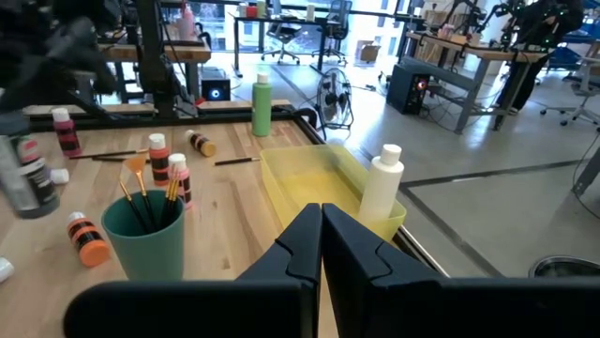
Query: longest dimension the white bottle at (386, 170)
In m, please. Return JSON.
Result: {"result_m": 0.13}
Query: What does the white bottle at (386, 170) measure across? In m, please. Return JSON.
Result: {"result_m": 0.05}
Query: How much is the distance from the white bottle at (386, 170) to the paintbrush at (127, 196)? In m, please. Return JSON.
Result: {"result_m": 0.35}
